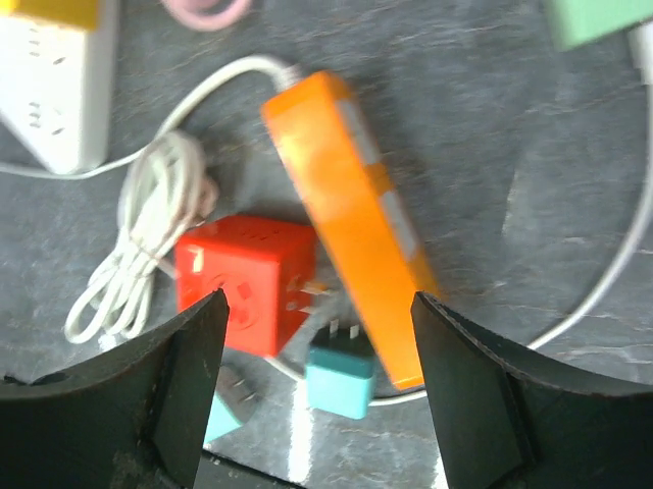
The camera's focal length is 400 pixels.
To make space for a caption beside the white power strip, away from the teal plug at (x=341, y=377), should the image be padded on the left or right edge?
Left.
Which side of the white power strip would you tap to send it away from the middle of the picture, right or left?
Right.
